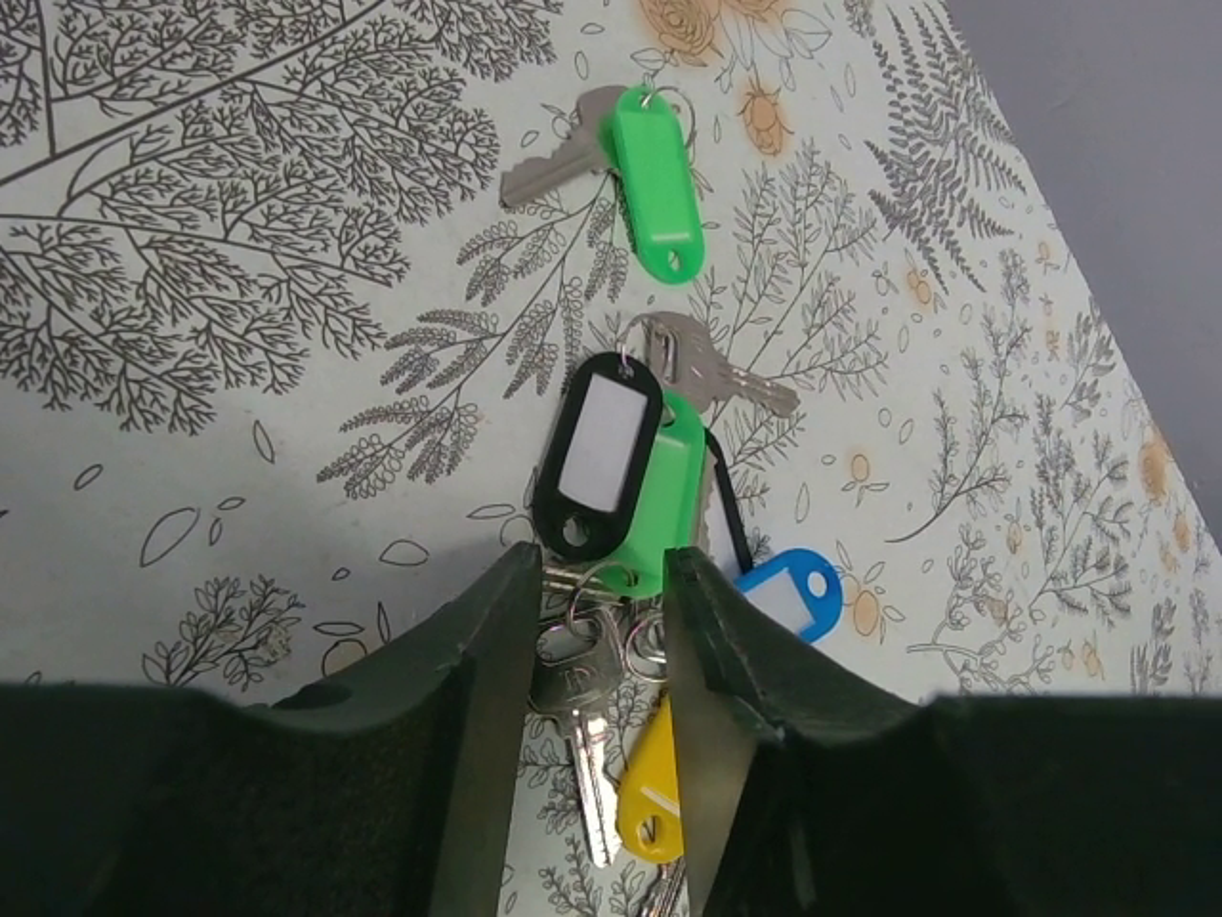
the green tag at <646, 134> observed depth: 183 mm.
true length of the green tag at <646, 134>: 48 mm.
